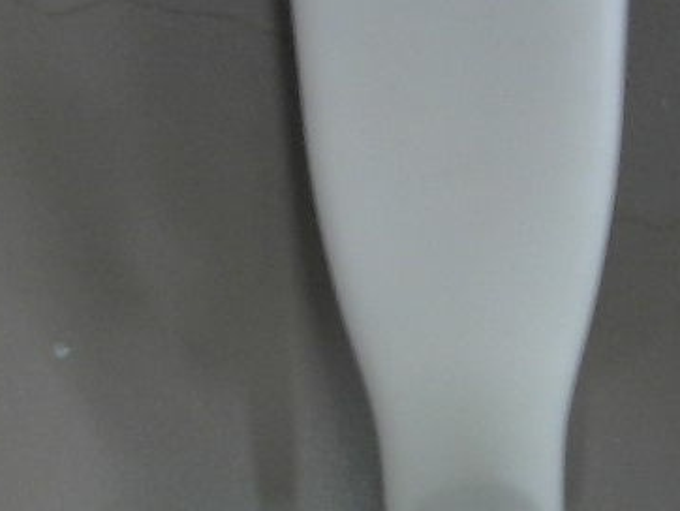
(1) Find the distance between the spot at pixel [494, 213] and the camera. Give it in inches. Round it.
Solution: 5 in.
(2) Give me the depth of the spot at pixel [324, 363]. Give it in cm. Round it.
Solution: 17 cm.
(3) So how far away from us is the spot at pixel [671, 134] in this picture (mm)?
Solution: 153 mm.
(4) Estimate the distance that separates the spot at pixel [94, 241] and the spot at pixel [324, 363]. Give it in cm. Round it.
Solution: 5 cm.
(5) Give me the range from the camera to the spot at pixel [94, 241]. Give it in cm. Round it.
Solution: 16 cm.
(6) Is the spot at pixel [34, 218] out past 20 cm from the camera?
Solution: Nope.
